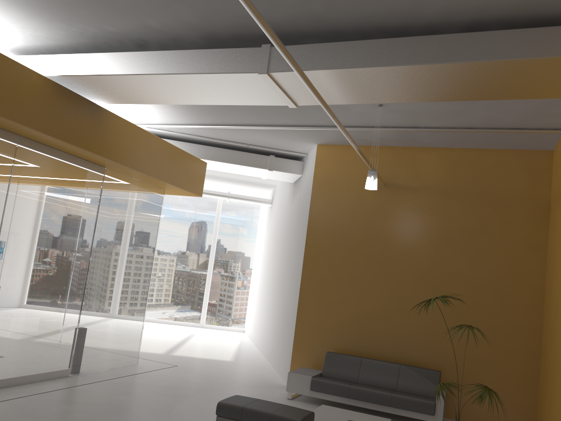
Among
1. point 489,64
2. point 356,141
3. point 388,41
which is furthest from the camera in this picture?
point 356,141

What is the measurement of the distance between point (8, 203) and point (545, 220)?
26.1 feet

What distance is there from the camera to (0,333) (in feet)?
22.1

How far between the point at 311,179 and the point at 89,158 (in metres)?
4.10

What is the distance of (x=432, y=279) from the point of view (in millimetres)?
8808

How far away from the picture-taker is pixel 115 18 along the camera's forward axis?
584 centimetres

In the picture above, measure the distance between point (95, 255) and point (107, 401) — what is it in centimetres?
244

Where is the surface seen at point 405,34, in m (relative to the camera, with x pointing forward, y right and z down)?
(5.38, 1.29, -1.81)

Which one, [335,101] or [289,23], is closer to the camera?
[289,23]

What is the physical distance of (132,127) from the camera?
818cm

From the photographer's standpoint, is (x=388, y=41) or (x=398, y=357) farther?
(x=398, y=357)

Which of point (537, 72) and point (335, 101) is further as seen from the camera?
point (335, 101)

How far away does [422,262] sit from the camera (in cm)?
890

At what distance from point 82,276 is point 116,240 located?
3.01 feet

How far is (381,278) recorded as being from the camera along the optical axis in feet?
29.9

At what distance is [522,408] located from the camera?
26.3ft

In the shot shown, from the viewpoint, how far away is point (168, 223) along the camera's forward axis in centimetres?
1726

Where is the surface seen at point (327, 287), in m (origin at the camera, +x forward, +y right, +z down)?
(9.42, 0.85, 1.39)

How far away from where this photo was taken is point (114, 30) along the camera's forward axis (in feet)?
20.2

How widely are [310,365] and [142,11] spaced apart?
6.45 metres

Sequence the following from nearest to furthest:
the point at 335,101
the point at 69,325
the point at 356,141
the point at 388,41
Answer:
the point at 388,41 → the point at 335,101 → the point at 69,325 → the point at 356,141

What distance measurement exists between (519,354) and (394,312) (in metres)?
2.01

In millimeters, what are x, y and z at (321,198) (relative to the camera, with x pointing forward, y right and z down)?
(9740, 763, -230)
